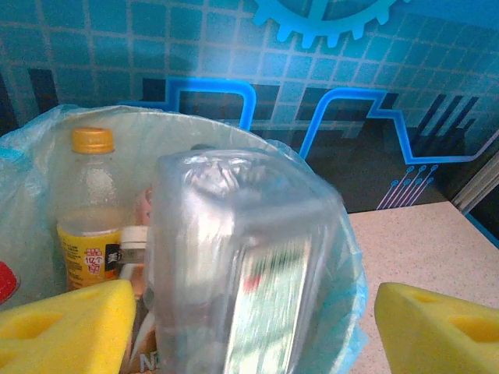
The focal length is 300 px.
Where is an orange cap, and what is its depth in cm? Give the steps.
Location: (90, 140)
Endpoints: (93, 128), (93, 153)
Apparent size = 153 - 128 = 25 px
Real size ≈ 2.0 cm
Distance = focal length × real size / apparent size = 300 × 2.0 / 25 = 24.0 cm
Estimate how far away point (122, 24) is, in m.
0.297
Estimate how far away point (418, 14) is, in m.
0.394
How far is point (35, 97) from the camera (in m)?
0.316
